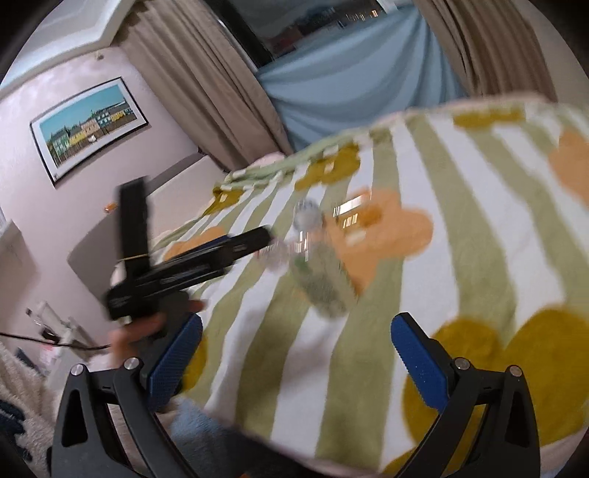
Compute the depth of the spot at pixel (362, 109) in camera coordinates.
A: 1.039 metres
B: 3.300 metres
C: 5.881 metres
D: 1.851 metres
A
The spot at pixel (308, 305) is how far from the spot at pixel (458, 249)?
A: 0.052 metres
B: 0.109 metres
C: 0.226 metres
C
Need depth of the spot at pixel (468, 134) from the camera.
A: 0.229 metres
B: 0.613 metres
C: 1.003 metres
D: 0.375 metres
D
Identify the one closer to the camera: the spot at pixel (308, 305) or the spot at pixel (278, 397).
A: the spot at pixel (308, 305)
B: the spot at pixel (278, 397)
B
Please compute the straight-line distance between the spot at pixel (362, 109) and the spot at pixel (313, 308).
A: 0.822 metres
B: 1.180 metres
B
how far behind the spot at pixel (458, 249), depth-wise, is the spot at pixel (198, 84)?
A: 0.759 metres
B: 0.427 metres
A
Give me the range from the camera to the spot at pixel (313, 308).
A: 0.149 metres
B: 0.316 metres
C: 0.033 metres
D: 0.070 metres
B
